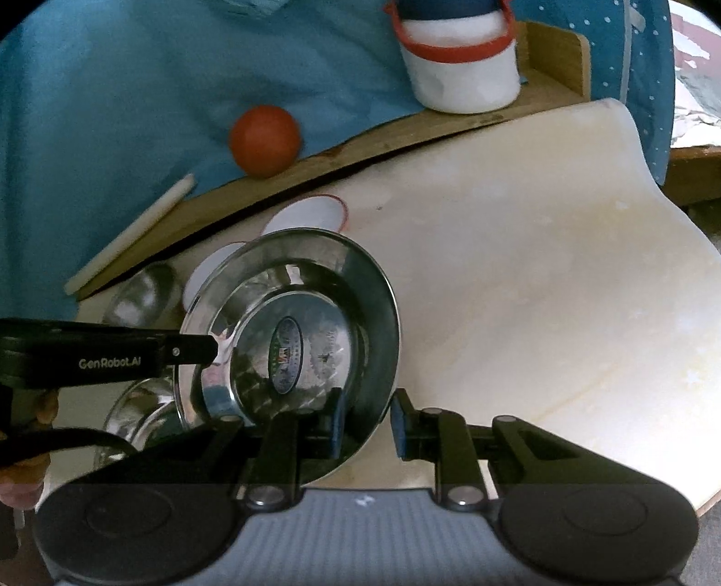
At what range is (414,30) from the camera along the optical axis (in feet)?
0.734

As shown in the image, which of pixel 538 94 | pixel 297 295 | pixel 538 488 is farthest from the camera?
pixel 538 94

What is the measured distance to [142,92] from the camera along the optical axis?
0.815ft

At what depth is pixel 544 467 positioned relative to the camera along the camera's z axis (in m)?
0.058

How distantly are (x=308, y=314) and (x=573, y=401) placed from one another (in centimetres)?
16.5

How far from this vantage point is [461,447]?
7.1cm

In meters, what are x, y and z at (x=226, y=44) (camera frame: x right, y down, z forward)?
(-0.121, -0.229, 0.225)

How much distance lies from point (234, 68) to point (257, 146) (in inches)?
3.50

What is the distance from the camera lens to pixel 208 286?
0.181 m

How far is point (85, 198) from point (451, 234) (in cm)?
40.7

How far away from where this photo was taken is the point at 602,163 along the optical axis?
0.257 metres

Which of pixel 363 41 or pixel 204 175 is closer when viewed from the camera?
pixel 363 41

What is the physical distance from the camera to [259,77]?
26.4cm

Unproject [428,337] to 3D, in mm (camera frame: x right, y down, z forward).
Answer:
(45, 30, 221)

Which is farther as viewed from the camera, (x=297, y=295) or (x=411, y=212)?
(x=411, y=212)

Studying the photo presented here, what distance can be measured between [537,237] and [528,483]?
0.820ft

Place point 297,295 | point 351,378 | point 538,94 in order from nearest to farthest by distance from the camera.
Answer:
point 351,378, point 297,295, point 538,94

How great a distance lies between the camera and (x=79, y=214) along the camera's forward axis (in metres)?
0.289

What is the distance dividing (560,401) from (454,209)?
0.197 meters

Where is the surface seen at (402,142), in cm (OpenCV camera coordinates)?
(3.9, -14.2, 29.1)

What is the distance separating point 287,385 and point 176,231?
245 millimetres

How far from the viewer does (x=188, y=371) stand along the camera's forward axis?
0.164m

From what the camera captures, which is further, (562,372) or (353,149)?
(353,149)
